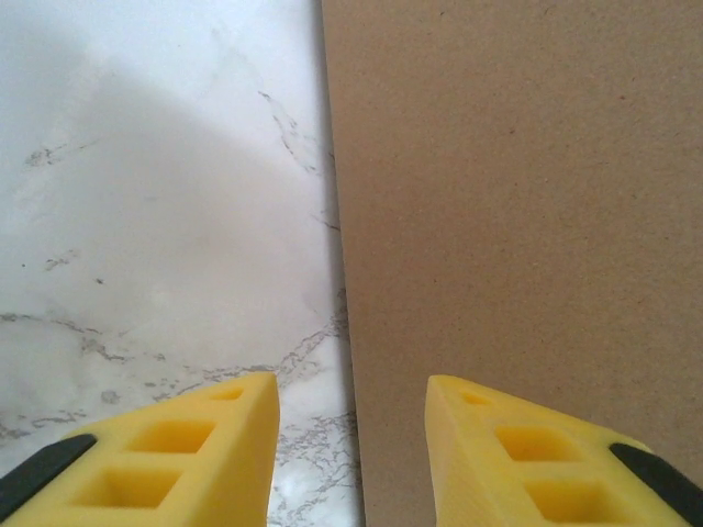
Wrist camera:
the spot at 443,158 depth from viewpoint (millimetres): 115
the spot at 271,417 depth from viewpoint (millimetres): 88
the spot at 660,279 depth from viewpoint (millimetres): 87
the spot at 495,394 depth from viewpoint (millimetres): 80
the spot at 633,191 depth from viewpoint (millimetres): 89
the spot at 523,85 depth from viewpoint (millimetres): 99
